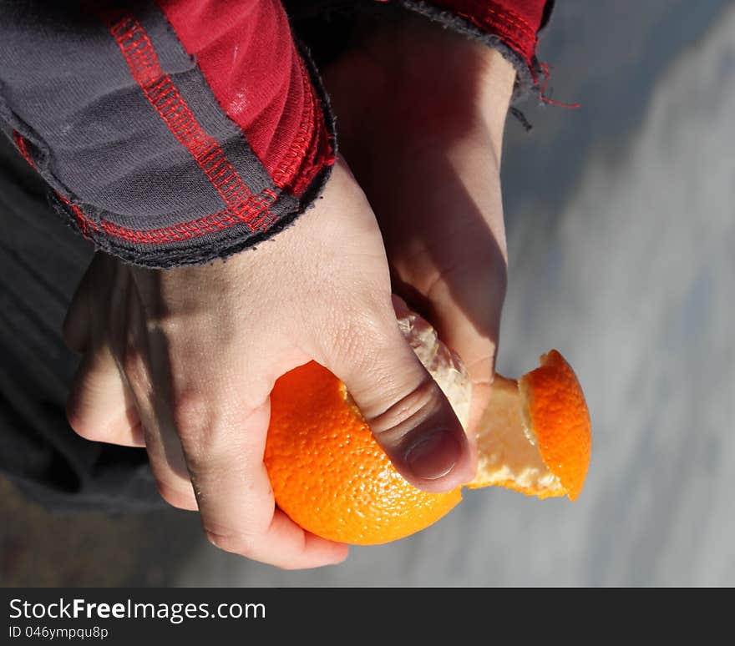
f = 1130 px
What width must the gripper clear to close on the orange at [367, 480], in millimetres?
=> ~77 millimetres
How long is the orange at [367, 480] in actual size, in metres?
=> ~0.120 metres
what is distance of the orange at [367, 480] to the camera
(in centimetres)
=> ~40.6 centimetres
